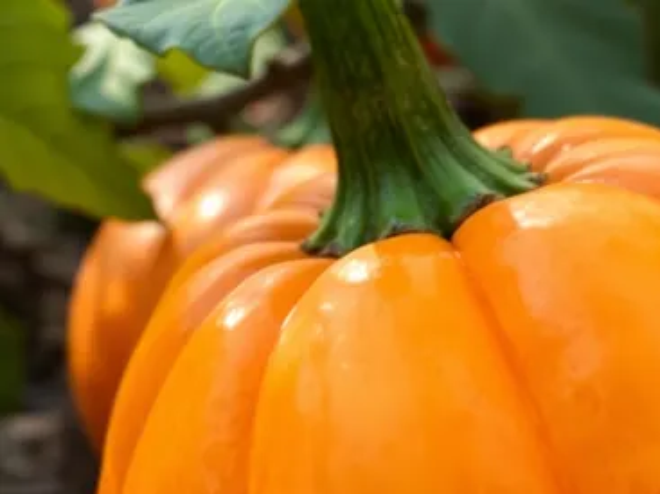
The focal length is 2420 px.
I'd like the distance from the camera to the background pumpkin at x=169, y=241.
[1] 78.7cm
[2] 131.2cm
1

